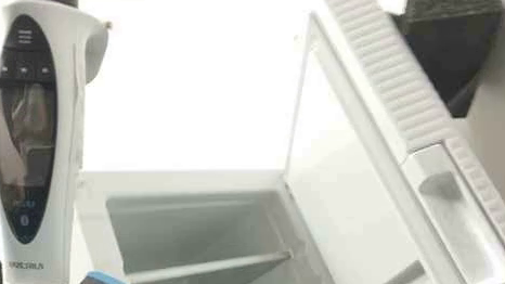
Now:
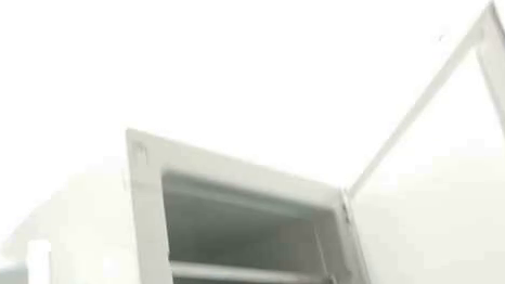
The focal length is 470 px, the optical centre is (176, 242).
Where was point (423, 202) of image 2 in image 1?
[325, 172]
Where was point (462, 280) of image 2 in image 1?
[365, 230]
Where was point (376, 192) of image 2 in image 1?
[299, 170]
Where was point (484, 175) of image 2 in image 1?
[347, 144]
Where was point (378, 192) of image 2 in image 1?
[300, 170]
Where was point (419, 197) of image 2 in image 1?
[322, 169]
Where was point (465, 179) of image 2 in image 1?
[339, 150]
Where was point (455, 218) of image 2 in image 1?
[345, 181]
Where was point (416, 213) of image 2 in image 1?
[325, 182]
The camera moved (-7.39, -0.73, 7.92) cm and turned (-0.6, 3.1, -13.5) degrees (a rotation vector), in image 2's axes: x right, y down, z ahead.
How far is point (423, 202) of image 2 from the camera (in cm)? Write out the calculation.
Match in image 1: (325, 172)
Lens distortion: small
Without the rotation = (325, 172) rotated by (0.6, -3.1, 13.5) degrees = (310, 201)
Disparity in x = 310 - 423 = -113 px
Pixels from centre = 310 - 176 = 134 px
Depth = (focal length × move right - pixels from centre × move ahead) / disparity = (470 × (-7.39) - 134 × 7.92) / (-113) = (-3473.3 - 1061.28) / (-113) = -4534.58 / (-113) = 40.1 cm
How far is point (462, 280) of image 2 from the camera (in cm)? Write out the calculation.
Match in image 1: (365, 230)
Lens distortion: too large to triangulate
Depth ≈ 37.8 cm
